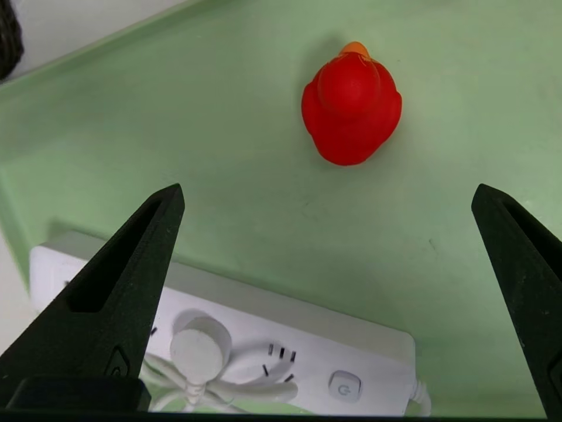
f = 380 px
From the camera, how far is the spot at pixel (259, 183)? 21.8 cm
Who's farther from the camera here, the spot at pixel (496, 310) or the spot at pixel (170, 396)? the spot at pixel (170, 396)
In this picture, how far from the camera is the spot at pixel (60, 208)? 26.4 cm
Which lies at the greater depth: the spot at pixel (395, 176) or the spot at pixel (147, 224)? the spot at pixel (395, 176)
So how far away from us is the spot at pixel (433, 208) in this picture? 19.3 cm
What distance is there between the spot at pixel (496, 310) and the spot at pixel (433, 208)? 6.5 cm
